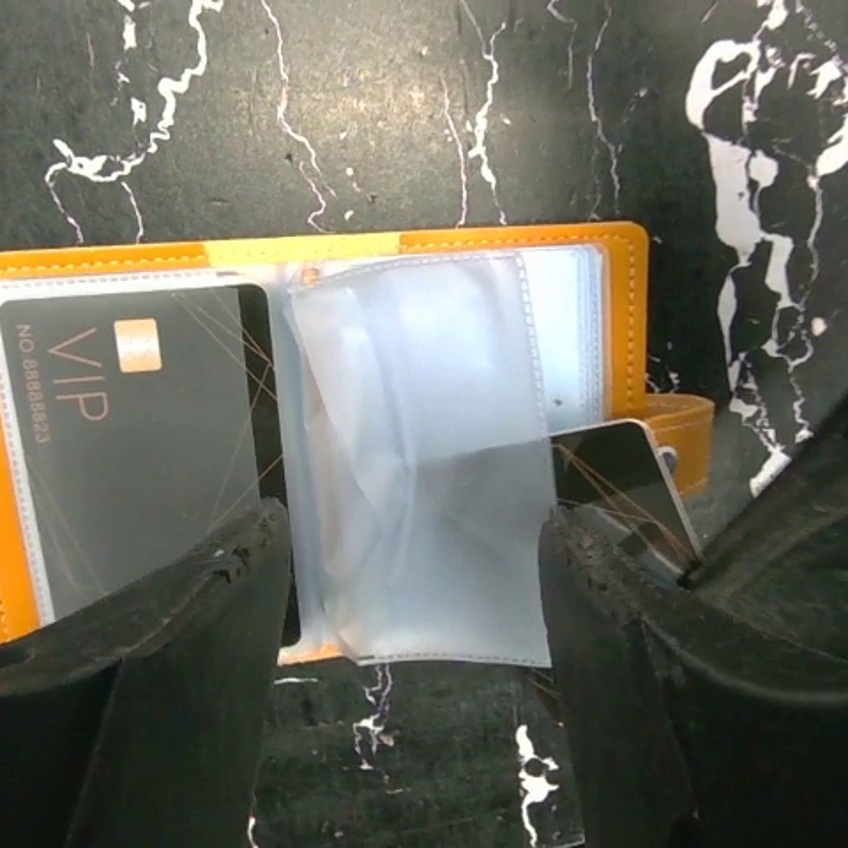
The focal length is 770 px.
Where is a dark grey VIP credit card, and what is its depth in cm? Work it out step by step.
Location: (136, 366)
Edge pixels: (26, 460), (278, 428)
Size in the image = sqrt((278 - 26)**2 + (460 - 428)**2) = 254 px
Physical size ~ 5.7 cm
Depth = focal length * physical size / size in the image = 770 * 5.7 / 254 = 17.3 cm
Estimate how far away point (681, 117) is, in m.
0.178
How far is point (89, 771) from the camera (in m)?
0.063
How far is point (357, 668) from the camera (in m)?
0.200
